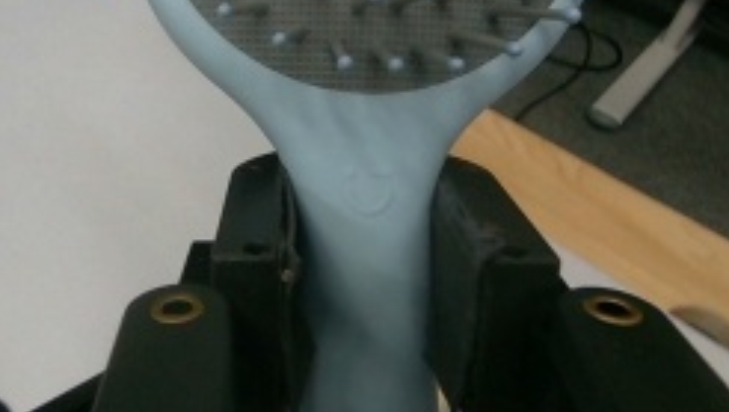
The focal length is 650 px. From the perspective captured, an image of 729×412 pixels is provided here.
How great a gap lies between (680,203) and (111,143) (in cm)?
122.6

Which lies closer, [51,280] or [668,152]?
[51,280]

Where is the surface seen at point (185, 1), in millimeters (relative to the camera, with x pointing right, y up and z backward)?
(-22, 25, -76)

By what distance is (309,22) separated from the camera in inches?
3.00

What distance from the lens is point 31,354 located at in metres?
0.290

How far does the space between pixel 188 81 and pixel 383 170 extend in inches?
14.67

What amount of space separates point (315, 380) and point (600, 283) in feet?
1.032

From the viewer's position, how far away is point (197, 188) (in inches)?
14.46

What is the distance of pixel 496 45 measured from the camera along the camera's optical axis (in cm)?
7.9

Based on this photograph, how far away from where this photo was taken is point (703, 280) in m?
0.408

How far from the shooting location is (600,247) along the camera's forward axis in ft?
1.352

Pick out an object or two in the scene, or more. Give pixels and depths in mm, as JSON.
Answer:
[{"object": "pale blue plastic paddle hairbrush", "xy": [374, 42], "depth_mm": 77}]

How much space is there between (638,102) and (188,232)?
137.4cm

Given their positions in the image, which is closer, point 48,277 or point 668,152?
point 48,277

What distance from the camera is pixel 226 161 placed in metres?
0.385

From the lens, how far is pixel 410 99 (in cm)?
7.9

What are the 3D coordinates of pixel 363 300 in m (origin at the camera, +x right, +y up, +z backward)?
(0.000, -0.012, -0.086)
